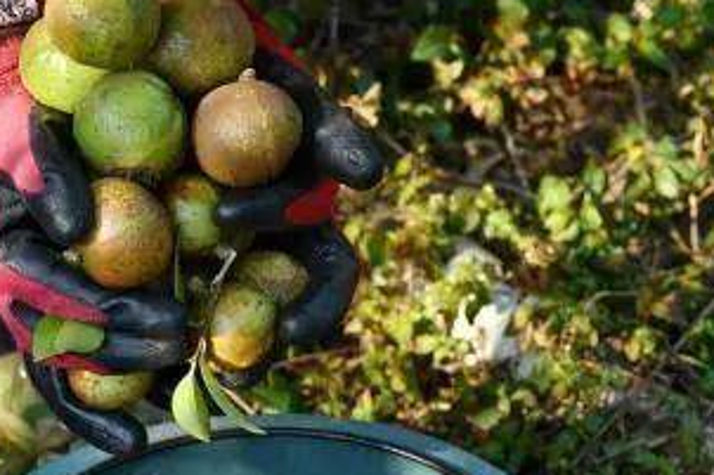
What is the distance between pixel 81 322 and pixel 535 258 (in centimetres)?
143

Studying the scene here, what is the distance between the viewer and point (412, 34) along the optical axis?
13.9 ft

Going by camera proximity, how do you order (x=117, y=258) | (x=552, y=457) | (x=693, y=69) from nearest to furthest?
(x=117, y=258) → (x=552, y=457) → (x=693, y=69)

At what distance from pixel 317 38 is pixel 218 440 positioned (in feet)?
4.97

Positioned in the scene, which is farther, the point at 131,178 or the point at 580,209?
the point at 580,209

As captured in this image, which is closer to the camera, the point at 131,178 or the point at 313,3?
the point at 131,178

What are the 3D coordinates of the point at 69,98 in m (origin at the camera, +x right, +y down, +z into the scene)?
(-0.37, -0.18, 2.52)

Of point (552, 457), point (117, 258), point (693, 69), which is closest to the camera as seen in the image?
point (117, 258)

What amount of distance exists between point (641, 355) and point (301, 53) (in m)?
1.11

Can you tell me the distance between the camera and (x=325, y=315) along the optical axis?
2.51 meters

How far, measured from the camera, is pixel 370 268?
3.72 m

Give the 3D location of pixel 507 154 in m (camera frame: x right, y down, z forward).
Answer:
(0.30, -0.17, 4.03)

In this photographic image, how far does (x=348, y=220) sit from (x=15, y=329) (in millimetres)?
1299

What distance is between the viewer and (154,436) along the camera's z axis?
2.88m

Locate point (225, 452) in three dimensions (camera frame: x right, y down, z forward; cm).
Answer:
(-20, 32, 290)

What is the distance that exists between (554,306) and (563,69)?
0.80 metres

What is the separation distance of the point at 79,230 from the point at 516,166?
176cm

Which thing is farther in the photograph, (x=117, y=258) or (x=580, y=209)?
(x=580, y=209)

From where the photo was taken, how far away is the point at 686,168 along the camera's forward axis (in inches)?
152

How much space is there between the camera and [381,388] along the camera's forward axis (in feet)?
11.5

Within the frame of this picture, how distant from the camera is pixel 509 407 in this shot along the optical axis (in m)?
3.43

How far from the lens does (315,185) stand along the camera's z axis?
2535 mm

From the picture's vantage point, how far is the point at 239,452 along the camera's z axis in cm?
291
